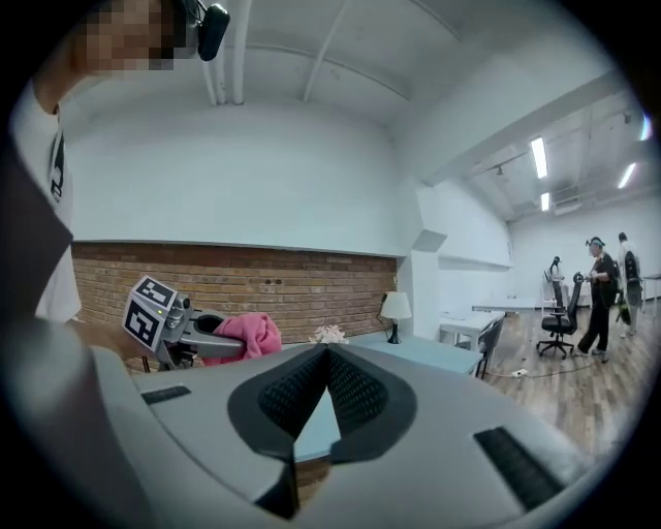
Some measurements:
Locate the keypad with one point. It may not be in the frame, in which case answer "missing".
missing
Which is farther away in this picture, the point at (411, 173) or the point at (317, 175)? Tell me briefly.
It's the point at (411, 173).
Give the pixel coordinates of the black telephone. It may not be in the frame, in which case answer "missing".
missing
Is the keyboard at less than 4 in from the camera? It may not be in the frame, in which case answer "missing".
missing
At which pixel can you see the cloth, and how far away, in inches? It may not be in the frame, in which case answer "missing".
(246, 336), 8.1 in
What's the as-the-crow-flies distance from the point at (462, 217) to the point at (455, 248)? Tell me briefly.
They're about 26.0 in apart.
